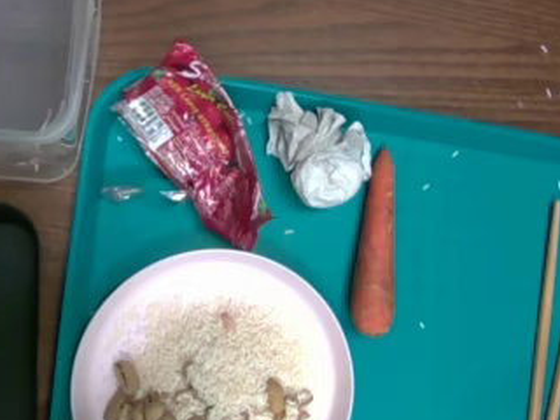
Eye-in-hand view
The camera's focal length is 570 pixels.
Q1. For the red wrapper, the stationary target, which direction must the carrot be moved horizontally in the image?
A1. Left

Q2. I'm curious, is the red wrapper wider than 10cm?
A2. No

Q3. Down or up in the picture: which way must the red wrapper go to end up at the carrot?
A3. Down

